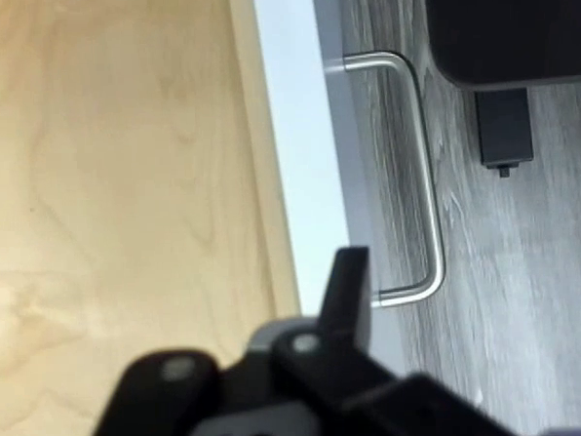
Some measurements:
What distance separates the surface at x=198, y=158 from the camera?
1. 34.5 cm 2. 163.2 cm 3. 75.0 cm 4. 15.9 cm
1
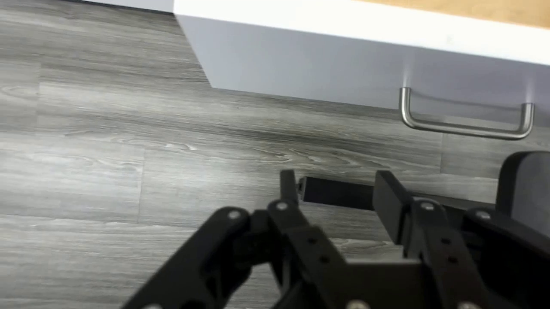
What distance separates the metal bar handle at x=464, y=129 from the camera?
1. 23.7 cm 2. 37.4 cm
1
